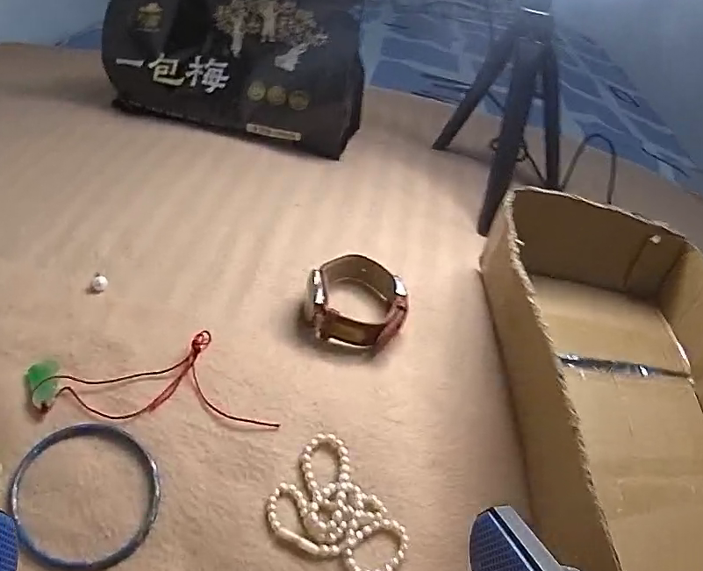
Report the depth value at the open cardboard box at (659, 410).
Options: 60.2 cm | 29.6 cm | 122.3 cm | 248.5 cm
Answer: 29.6 cm
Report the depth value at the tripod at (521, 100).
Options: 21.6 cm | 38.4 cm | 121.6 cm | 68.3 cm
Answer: 38.4 cm
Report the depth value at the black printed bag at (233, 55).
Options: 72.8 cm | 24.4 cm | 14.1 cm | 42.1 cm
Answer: 42.1 cm
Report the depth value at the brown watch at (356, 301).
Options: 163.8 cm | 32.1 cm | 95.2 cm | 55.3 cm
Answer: 32.1 cm
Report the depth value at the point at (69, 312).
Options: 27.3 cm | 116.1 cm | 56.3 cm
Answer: 27.3 cm
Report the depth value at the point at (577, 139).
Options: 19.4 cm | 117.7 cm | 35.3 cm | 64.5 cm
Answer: 64.5 cm
